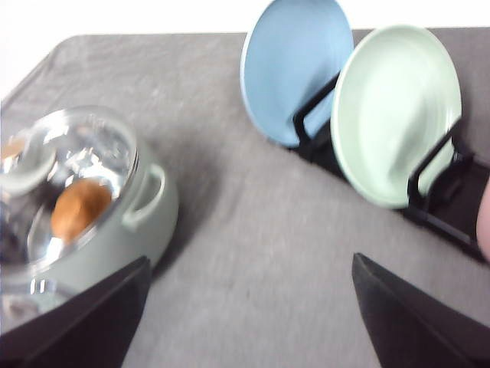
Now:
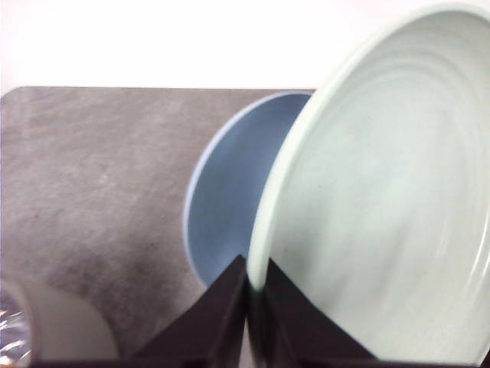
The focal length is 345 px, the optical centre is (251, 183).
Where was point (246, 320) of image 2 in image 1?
on the gripper
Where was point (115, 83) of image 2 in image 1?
[161, 30]
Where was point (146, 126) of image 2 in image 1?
[188, 58]
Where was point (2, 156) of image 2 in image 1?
[65, 82]
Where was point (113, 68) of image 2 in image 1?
[162, 15]
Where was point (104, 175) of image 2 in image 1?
[155, 91]
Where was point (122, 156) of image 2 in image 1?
[169, 78]
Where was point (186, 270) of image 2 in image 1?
[223, 144]
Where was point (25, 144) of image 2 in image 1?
[85, 73]
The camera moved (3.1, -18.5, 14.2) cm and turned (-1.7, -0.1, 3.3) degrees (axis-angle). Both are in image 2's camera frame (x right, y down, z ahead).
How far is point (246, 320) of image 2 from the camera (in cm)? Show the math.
Match in image 1: it moves with the camera, so can't triangulate
Depth by eye ≈ 10.9 cm
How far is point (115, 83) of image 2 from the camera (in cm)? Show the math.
Match in image 1: (161, 30)
Lens distortion: small
With the camera's turn undone = (161, 30) rotated by (1.7, 0.1, -3.3) degrees = (151, 23)
Shift in y = 23 - 83 = -60 px
Pixels from centre = 23 - 183 = -160 px
Depth = (focal length * move down - pixels from centre * move ahead) / shift = (345 * (-18.5) - (-160) * 14.2) / (-60) = (-6382.5 - (-2272)) / (-60) = -4110.5 / (-60) = 68.5 cm
